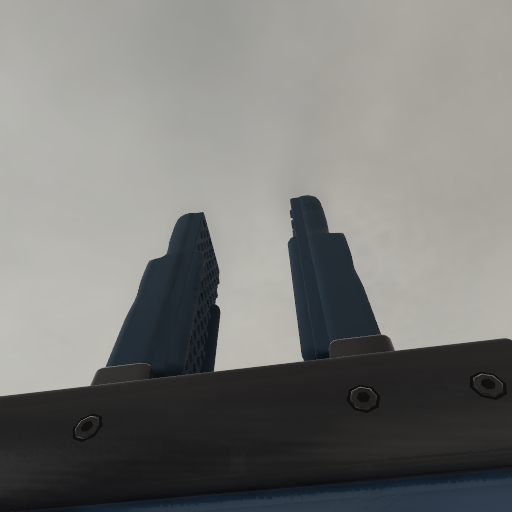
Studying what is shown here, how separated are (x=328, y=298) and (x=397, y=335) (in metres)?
0.18

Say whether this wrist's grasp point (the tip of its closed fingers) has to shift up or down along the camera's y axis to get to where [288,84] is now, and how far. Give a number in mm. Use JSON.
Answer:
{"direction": "up", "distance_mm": 67}

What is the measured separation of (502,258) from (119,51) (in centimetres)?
22.1

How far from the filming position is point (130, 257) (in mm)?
223

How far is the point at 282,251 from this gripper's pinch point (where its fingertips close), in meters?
0.07

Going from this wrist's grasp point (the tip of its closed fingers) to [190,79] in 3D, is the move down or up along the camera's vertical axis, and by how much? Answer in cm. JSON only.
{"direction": "up", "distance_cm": 6.9}

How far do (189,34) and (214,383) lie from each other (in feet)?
0.49

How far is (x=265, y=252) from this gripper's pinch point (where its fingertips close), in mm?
68

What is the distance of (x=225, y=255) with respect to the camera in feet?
0.73

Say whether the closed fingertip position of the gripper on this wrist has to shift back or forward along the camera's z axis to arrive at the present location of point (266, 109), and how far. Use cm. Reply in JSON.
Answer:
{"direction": "forward", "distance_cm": 2.6}

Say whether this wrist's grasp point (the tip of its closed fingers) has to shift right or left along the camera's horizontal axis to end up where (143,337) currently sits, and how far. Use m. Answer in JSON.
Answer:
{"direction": "left", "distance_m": 0.025}

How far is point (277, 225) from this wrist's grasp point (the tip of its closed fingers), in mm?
60

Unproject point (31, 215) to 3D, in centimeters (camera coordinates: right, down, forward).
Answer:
(-11.8, -2.1, 20.9)

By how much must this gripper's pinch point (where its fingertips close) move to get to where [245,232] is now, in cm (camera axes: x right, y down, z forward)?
(-0.4, -0.5, 6.1)

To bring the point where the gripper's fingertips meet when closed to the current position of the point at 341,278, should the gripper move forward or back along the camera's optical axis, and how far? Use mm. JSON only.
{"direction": "back", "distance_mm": 54}

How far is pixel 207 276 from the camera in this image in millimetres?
136

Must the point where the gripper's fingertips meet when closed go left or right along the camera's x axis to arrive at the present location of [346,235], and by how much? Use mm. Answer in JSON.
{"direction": "right", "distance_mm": 50}

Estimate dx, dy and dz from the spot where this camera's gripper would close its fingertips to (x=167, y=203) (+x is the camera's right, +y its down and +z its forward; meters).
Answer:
(-0.044, -0.020, 0.051)

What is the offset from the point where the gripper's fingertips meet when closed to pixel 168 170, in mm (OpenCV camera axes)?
(-42, -34, 42)

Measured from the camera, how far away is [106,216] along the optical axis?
8.23 inches
